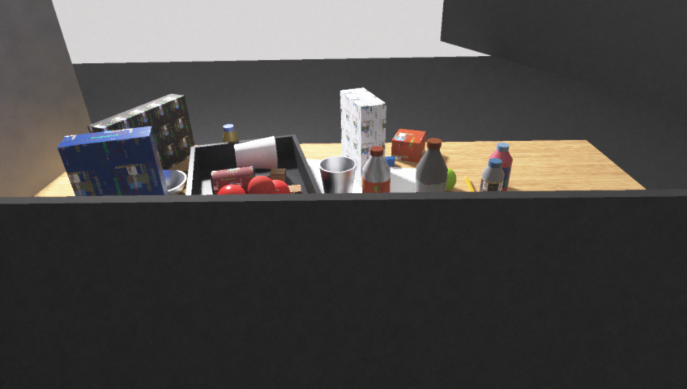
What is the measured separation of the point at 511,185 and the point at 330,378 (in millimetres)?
698

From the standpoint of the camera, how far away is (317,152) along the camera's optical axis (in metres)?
1.377

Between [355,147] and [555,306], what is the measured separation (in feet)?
2.055

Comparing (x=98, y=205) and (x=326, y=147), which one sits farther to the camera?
(x=326, y=147)

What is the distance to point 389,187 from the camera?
100.2 cm

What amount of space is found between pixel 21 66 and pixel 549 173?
1.435 metres

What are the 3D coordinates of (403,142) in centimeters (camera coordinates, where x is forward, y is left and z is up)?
(128.2, -17.7, 15.3)

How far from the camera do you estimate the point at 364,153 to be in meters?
1.129

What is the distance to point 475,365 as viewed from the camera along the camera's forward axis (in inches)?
30.71

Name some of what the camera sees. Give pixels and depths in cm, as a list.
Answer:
- box (408, 145): 128.2 cm
- cup (257, 154): 116.9 cm

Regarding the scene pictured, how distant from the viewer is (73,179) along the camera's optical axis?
36.44 inches

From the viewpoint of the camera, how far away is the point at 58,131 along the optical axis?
4.163 ft

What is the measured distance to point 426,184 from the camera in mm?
918

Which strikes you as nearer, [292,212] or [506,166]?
[292,212]

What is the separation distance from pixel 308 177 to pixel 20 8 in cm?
86.4

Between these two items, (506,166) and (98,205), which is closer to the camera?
(98,205)

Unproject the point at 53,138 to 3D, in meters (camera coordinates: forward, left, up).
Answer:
(1.245, 0.826, 0.158)

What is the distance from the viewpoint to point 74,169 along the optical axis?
3.008 feet
